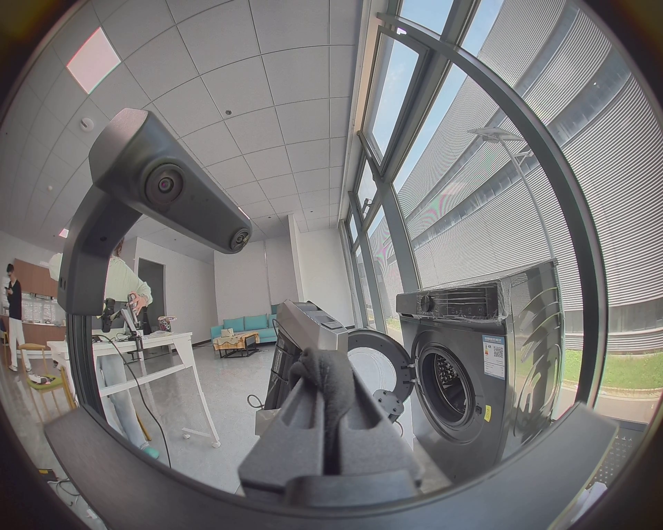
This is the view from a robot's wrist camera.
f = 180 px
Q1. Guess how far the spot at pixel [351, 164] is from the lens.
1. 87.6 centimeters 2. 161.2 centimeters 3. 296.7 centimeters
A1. 3.

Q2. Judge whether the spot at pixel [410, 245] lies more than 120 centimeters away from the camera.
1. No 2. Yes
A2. 2.

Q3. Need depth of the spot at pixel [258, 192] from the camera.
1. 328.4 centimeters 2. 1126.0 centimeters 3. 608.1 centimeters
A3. 1.

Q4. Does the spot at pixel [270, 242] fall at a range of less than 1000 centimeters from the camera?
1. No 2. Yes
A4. 2.

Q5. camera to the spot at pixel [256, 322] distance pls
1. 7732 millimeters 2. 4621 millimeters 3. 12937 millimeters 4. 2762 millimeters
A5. 2.

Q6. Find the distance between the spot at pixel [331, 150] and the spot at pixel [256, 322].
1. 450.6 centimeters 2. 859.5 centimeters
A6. 1.

